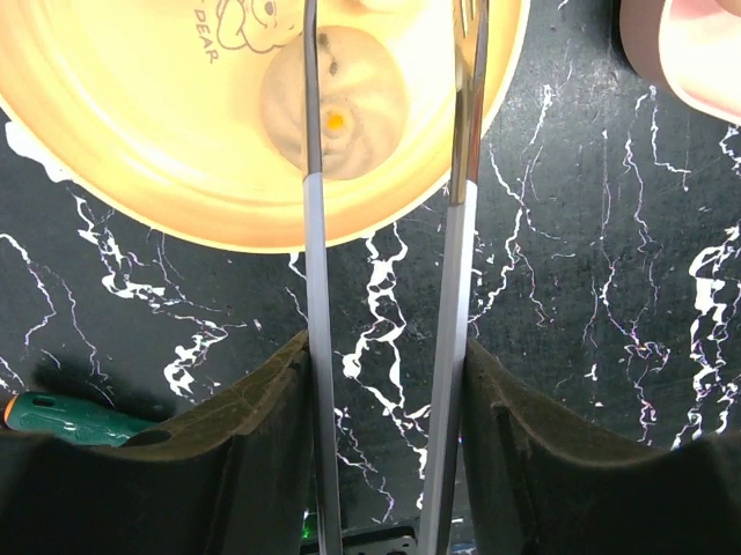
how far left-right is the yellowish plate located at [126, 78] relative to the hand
Probably 10 cm left.
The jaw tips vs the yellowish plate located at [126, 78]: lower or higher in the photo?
The jaw tips are lower in the photo.
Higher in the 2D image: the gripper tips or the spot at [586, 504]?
The gripper tips are higher in the 2D image.
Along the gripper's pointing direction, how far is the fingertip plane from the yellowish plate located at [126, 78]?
11 cm along the approach axis.
